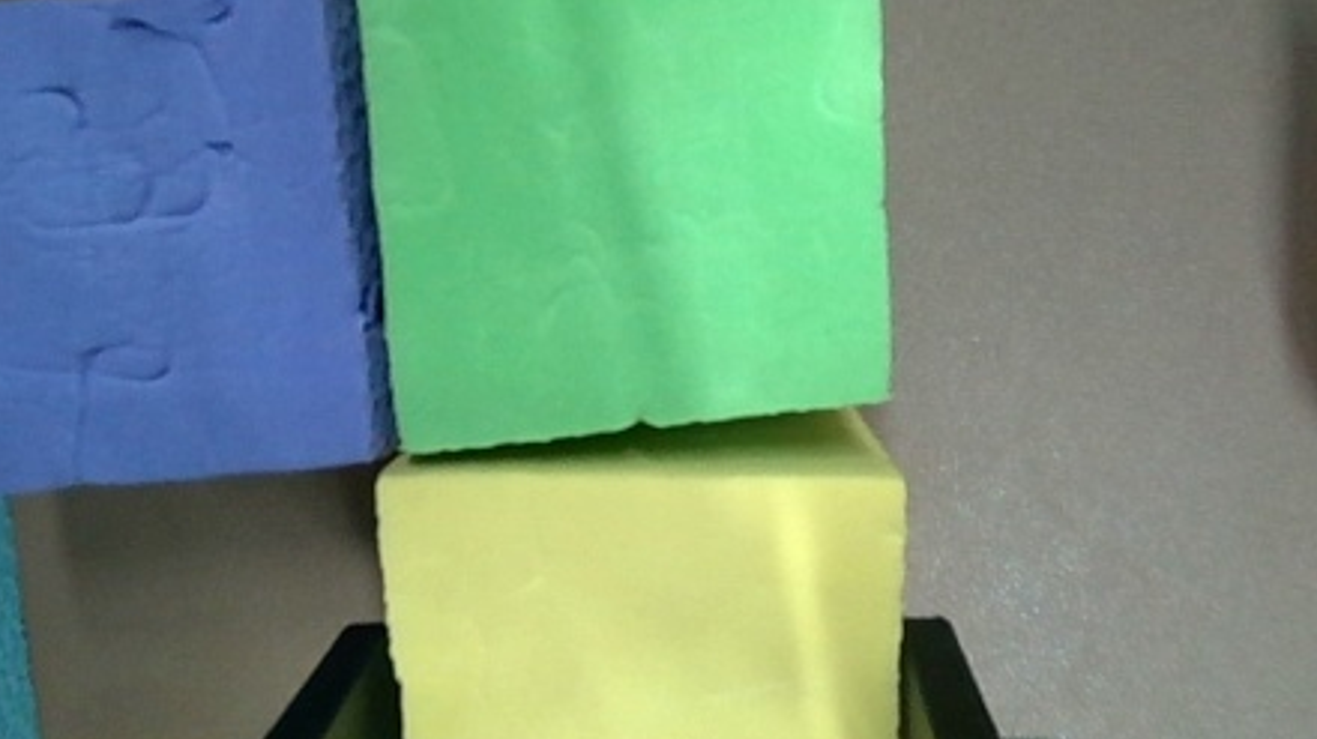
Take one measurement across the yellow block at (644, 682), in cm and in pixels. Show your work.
Actual size ~ 6.0 cm
Endpoints: (402, 682), (896, 682)
Size in pixels = 896 - 402 = 494 px
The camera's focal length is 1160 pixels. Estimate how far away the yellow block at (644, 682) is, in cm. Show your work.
Depth = focal length * actual size / size in pixels = 1160 * 6.0 / 494 = 14.1 cm
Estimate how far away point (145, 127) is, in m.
0.136
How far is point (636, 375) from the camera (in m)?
0.138
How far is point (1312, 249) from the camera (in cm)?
19.8
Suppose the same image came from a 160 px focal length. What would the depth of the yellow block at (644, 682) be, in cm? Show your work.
Depth = focal length * actual size / size in pixels = 160 * 6.0 / 494 = 1.9 cm
